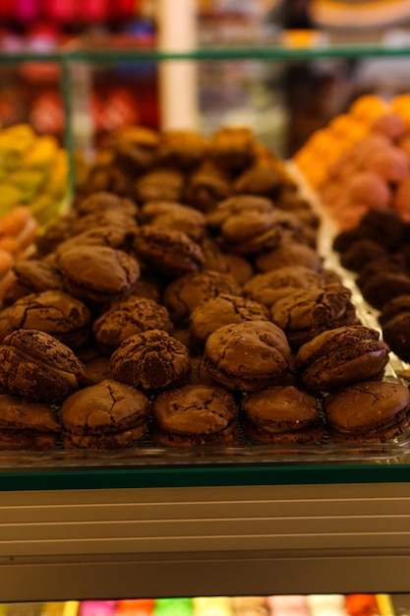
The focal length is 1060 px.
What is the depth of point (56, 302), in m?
0.604
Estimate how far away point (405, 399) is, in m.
0.538
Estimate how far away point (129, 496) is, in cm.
52.4
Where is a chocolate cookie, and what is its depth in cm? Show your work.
Pixel: (342, 358)
Endpoints: (297, 369), (387, 346)
Size in the image = √((387 − 297)² + (369 − 346)²) = 93 px
Physical size ≈ 4.8 cm
Depth = focal length × physical size / size in the image = 1060 × 4.8 / 93 = 54.7 cm
